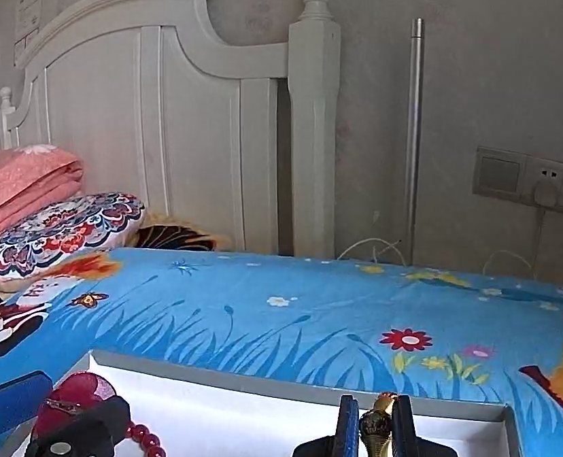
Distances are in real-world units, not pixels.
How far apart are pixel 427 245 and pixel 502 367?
50.7 cm

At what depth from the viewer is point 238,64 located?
32.10 inches

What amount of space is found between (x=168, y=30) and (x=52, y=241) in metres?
0.54

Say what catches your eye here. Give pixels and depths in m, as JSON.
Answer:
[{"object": "white box", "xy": [493, 424], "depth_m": 0.197}]

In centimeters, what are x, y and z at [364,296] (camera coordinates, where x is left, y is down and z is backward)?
(-7.9, 6.5, -39.0)

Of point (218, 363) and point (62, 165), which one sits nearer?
point (218, 363)

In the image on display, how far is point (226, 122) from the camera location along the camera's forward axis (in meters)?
0.88

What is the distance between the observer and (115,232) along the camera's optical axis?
754 millimetres

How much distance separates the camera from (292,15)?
782 mm

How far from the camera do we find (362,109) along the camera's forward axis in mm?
762

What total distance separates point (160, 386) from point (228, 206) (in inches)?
27.12

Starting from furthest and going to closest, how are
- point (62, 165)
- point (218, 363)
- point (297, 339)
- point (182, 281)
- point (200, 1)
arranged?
point (62, 165) > point (200, 1) > point (182, 281) > point (297, 339) > point (218, 363)

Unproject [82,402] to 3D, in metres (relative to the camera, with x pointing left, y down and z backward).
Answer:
(0.087, 0.066, -0.151)

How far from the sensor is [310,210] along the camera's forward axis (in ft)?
2.63

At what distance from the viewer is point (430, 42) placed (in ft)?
2.16

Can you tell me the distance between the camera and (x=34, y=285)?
463 millimetres

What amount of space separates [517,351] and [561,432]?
0.09 meters

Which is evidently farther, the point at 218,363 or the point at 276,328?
the point at 276,328
